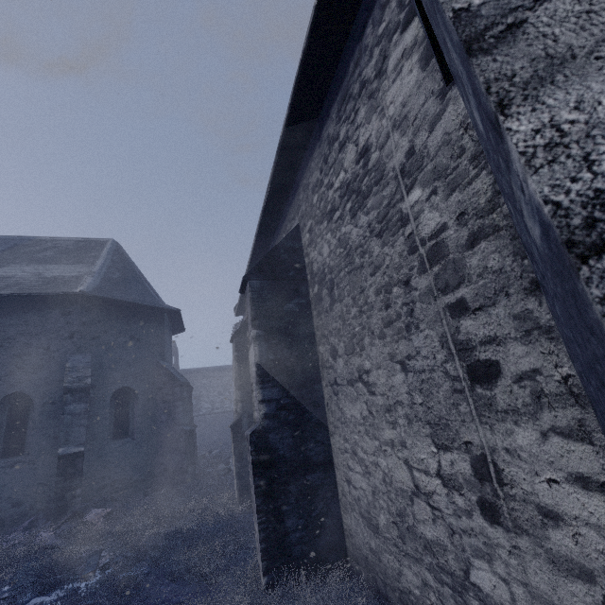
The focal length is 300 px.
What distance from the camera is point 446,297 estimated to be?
7.95 feet

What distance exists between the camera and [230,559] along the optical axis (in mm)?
5445

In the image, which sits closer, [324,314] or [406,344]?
[406,344]

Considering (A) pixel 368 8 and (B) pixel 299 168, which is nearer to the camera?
(A) pixel 368 8

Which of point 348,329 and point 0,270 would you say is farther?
point 0,270

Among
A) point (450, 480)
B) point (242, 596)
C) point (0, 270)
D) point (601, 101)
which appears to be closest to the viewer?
point (601, 101)

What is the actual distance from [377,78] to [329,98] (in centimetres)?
137

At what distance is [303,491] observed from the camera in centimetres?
444

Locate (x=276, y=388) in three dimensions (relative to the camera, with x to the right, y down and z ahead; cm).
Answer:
(-41, 137, 481)

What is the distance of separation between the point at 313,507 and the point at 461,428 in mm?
3088

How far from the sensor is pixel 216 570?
16.9 ft

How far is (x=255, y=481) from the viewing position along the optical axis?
4.30 metres

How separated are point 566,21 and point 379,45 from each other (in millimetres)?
3450

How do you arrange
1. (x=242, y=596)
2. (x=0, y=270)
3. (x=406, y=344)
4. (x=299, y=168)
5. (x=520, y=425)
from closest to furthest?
(x=520, y=425)
(x=406, y=344)
(x=242, y=596)
(x=299, y=168)
(x=0, y=270)

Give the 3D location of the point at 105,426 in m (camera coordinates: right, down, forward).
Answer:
(-6.84, 4.31, 10.50)

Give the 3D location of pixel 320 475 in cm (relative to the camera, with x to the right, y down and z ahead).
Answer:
(28, 263, 458)

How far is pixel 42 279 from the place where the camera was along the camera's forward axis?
11.3m

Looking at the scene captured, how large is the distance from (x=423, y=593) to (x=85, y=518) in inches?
355

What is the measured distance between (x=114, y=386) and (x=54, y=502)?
3807mm

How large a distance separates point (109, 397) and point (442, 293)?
479 inches

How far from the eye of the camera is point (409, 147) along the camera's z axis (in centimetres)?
279

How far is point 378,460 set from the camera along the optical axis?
346cm

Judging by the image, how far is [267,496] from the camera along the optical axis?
4281 millimetres
